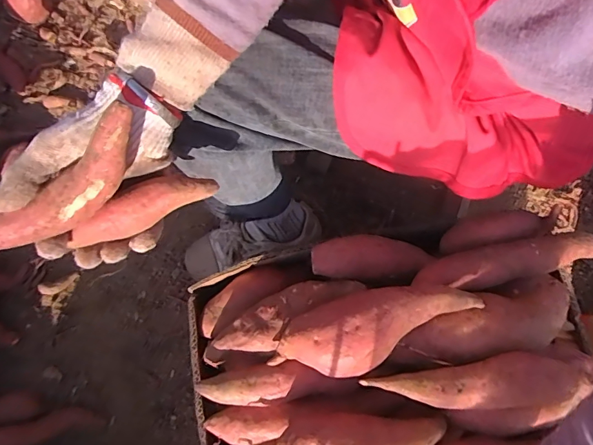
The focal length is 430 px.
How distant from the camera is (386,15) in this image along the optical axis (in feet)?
1.260

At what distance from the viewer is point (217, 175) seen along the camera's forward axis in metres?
0.466

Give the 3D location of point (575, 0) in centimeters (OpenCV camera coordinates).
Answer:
(10.7, -8.5, 16.1)

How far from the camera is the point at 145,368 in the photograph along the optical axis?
2.332ft

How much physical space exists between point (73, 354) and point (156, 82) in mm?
559

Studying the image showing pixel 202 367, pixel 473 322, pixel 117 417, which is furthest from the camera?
pixel 117 417

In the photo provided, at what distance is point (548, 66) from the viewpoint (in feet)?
0.613

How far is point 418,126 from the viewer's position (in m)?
0.383

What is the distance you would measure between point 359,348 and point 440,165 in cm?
18.3

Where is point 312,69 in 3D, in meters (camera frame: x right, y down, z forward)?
(0.014, -0.134, 0.373)

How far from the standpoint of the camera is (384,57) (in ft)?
1.185

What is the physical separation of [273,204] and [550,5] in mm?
417

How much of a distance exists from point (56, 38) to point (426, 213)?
0.781 metres

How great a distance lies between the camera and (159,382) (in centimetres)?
70.6

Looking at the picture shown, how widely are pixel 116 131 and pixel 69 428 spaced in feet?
1.904

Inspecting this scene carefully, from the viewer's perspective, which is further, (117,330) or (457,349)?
(117,330)

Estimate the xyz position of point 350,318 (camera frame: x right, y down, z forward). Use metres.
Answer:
(0.048, 0.084, 0.382)

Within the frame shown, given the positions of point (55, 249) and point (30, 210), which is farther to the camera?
point (55, 249)

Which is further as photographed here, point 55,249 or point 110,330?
point 110,330

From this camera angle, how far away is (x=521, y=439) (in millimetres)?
396

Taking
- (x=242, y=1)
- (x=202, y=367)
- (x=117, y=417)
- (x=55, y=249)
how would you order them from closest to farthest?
(x=242, y=1) < (x=55, y=249) < (x=202, y=367) < (x=117, y=417)

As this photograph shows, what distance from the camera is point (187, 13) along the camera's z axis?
0.315 meters

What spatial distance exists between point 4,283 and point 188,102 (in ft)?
1.795
